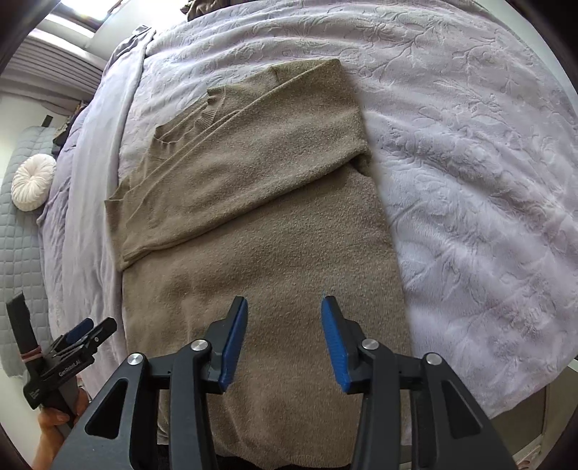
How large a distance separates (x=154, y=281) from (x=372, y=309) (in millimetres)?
260

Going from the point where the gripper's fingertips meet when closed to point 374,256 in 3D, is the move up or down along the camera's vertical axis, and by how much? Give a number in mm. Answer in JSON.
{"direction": "up", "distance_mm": 29}

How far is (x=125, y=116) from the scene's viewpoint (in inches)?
15.14

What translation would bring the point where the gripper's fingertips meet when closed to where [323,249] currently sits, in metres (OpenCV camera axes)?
(0.032, -0.034, 0.049)

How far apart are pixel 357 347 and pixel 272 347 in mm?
123

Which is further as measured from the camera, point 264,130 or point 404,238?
point 264,130

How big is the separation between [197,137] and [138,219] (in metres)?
0.156

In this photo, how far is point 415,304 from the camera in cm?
16.0

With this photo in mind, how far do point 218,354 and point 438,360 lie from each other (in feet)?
0.275

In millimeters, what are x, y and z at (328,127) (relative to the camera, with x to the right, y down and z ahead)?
(44, -115, 189)

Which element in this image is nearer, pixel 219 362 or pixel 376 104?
pixel 219 362

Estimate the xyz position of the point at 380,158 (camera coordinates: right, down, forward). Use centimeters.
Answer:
(9.6, -8.7, 19.2)

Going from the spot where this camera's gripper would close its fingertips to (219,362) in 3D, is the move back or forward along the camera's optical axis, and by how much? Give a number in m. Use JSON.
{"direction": "back", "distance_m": 0.059}

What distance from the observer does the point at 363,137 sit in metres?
0.178

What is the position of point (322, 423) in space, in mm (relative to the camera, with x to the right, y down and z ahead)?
(35, 154, 147)

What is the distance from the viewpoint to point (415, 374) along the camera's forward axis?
0.062 m

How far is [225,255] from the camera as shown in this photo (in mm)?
216

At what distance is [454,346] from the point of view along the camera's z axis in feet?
0.438

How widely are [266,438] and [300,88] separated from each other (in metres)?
0.373

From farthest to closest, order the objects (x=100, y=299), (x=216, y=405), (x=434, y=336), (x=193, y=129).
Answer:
1. (x=100, y=299)
2. (x=193, y=129)
3. (x=216, y=405)
4. (x=434, y=336)

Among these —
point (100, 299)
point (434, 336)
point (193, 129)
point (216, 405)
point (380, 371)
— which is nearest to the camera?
point (380, 371)

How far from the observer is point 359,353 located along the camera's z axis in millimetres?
73

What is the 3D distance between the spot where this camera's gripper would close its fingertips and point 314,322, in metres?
0.055

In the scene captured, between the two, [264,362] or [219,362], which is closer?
[219,362]

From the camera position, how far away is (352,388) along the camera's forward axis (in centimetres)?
6.4

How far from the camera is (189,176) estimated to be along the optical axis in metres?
0.254

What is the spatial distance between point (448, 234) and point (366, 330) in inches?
4.41
